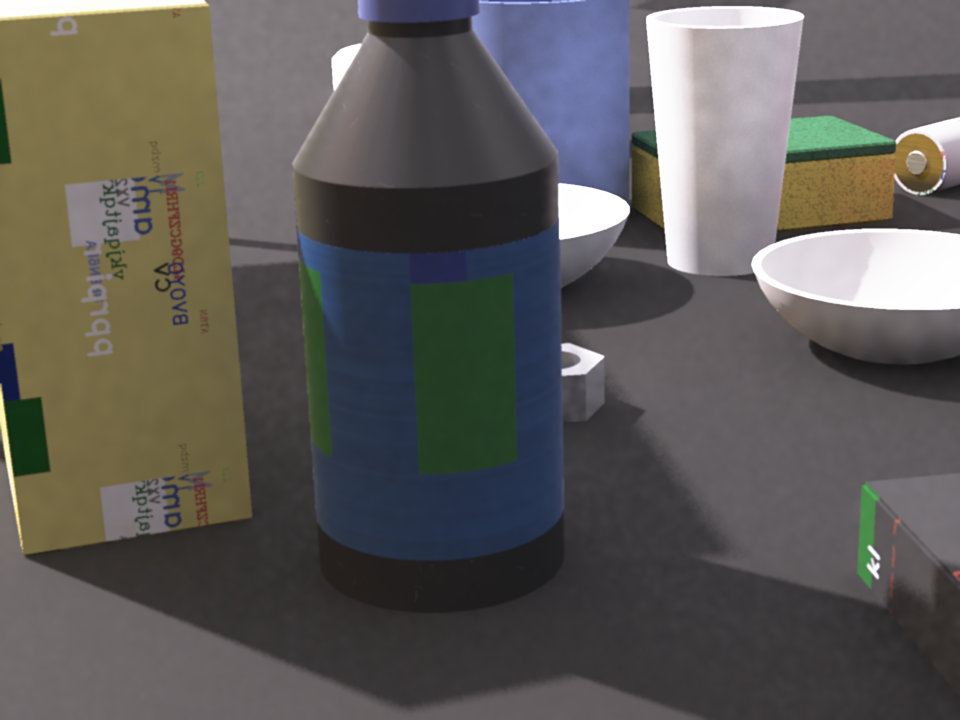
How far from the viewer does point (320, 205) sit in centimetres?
40.0

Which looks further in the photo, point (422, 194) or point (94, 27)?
point (94, 27)

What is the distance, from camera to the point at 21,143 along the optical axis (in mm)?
428

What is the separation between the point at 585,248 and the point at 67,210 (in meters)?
0.268

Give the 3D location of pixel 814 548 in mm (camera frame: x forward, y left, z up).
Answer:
(452, -92, -52)

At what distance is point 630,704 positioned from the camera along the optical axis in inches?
14.90

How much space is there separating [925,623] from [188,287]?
0.214 metres

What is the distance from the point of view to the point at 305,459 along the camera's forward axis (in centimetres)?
52.4

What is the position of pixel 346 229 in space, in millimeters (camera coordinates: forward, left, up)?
(396, 32, 31)

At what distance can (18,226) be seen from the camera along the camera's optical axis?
43.4 cm

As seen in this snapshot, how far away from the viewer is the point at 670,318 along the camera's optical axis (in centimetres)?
65.0

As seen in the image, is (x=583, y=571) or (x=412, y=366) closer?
(x=412, y=366)

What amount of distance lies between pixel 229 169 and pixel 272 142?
0.075 m

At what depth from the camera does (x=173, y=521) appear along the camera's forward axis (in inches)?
18.64

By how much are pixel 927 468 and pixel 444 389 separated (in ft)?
0.582

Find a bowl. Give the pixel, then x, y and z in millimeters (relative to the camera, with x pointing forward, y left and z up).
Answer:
(869, 280), at (646, -153, 31)

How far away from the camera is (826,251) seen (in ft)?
2.124

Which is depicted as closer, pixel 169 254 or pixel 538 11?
pixel 169 254
